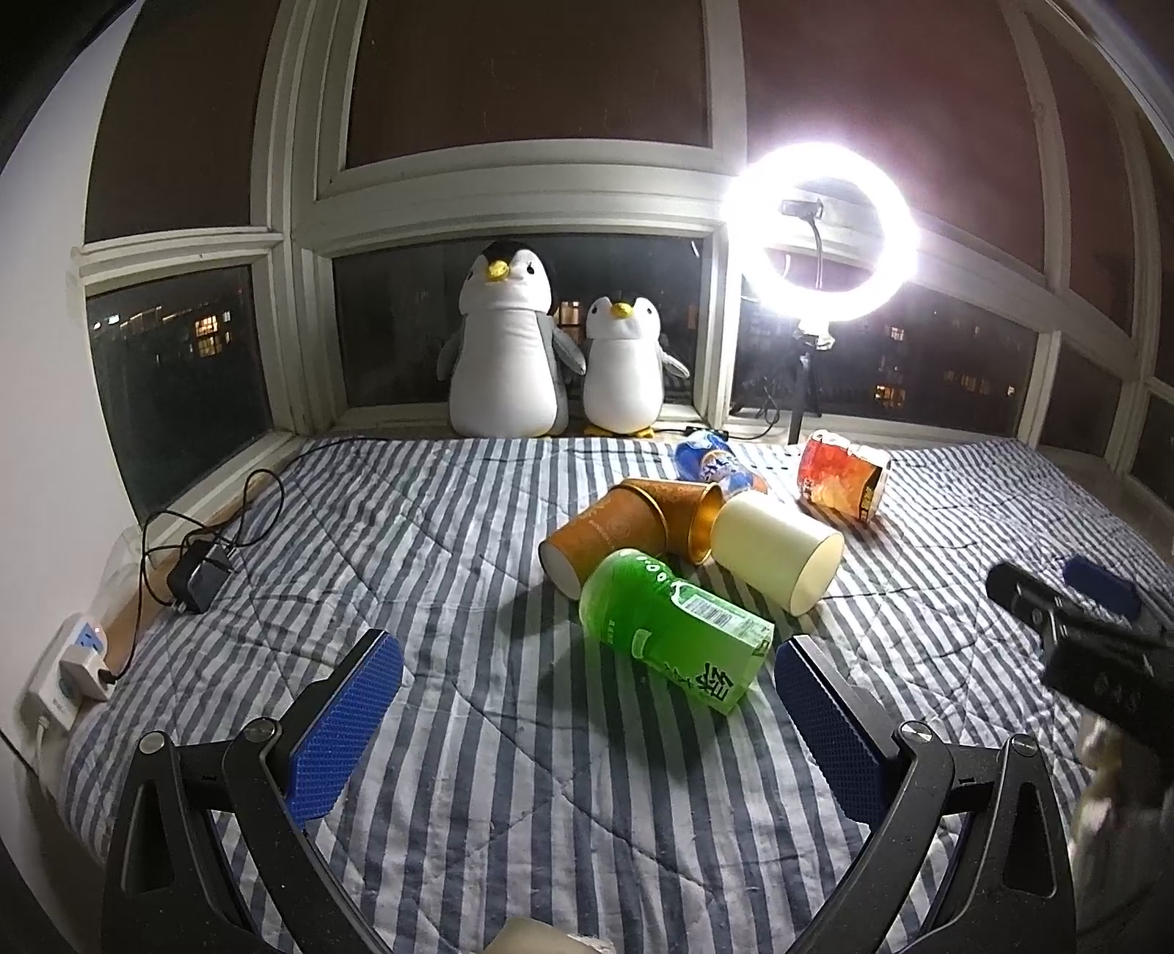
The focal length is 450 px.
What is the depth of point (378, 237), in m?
0.576
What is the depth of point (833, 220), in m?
0.526
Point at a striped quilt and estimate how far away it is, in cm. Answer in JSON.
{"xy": [532, 773], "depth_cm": 21.6}
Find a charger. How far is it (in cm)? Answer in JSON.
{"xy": [205, 558], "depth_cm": 30.8}
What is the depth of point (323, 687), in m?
0.078
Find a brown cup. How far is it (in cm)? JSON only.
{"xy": [625, 518], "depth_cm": 34.6}
